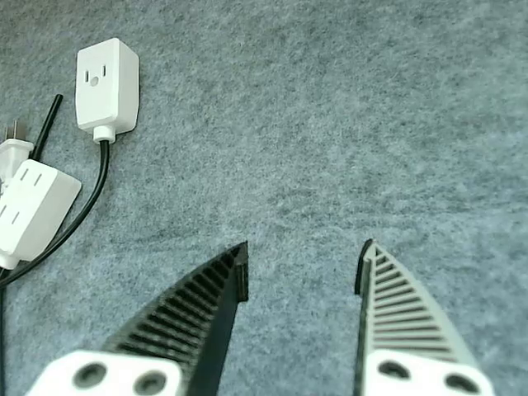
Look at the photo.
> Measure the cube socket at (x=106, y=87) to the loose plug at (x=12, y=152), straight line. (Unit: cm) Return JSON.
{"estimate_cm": 7.1}
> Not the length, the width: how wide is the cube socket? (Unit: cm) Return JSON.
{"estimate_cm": 3.3}
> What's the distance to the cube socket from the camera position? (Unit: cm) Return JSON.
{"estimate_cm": 19.7}
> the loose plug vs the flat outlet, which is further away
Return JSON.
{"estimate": "loose plug"}
